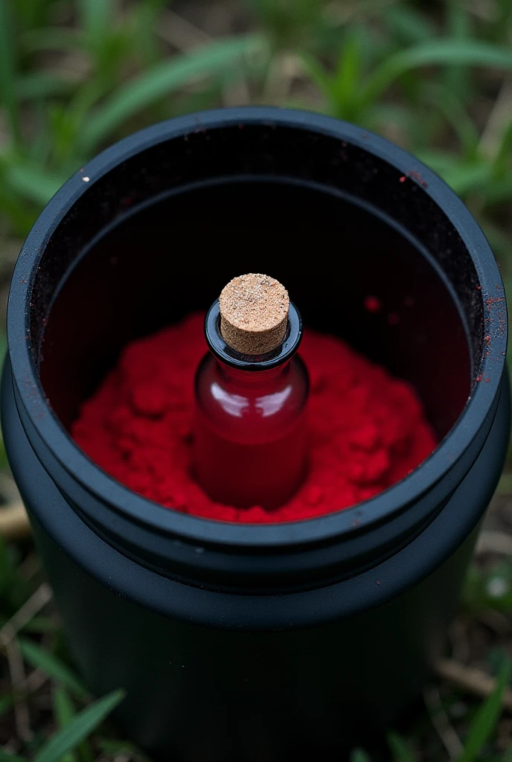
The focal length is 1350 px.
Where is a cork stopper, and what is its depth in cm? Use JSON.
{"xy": [254, 313], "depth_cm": 25.5}
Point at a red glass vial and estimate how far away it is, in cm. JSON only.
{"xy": [251, 418], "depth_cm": 27.6}
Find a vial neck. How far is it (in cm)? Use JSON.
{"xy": [253, 360], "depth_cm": 26.0}
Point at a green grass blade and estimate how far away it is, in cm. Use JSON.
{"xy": [165, 84], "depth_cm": 38.6}
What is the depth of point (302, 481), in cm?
29.9
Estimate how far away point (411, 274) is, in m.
0.298
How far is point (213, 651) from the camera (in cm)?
26.2
